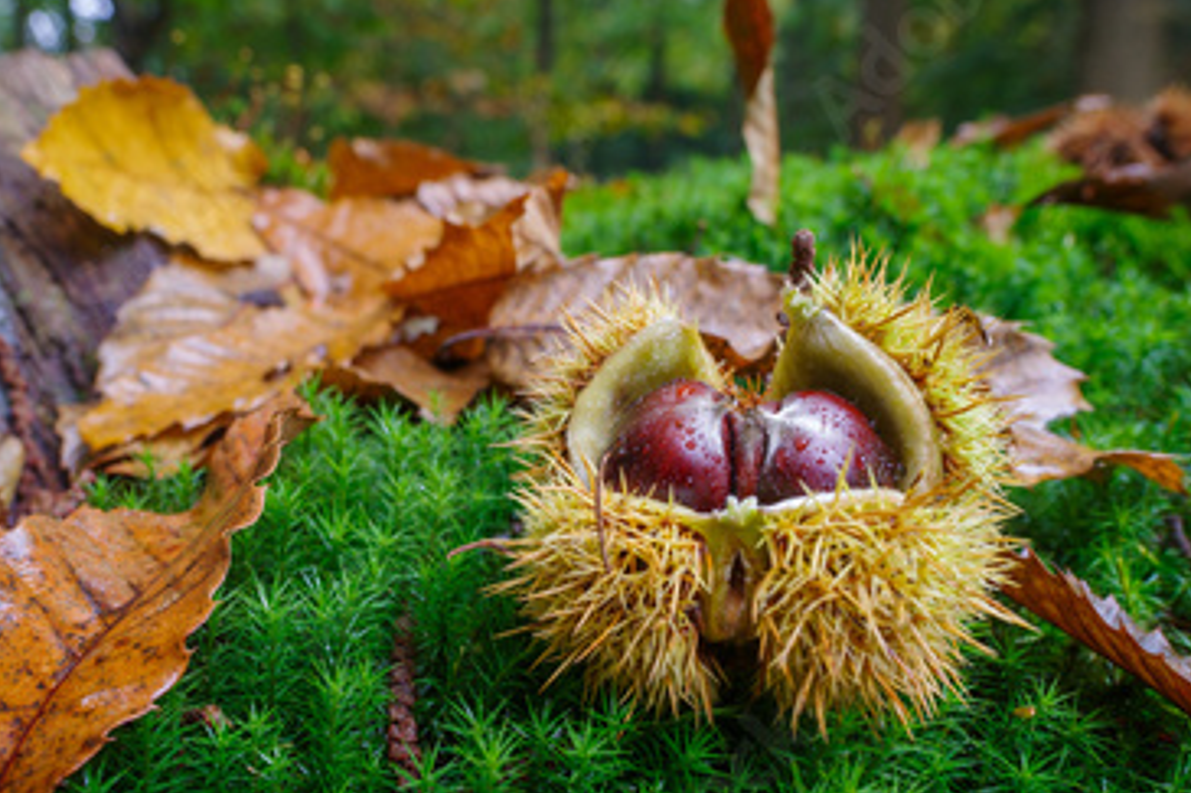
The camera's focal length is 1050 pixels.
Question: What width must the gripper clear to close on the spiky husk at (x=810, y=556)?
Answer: 6.4 cm

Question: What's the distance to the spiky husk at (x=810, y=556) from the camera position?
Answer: 12.9 cm

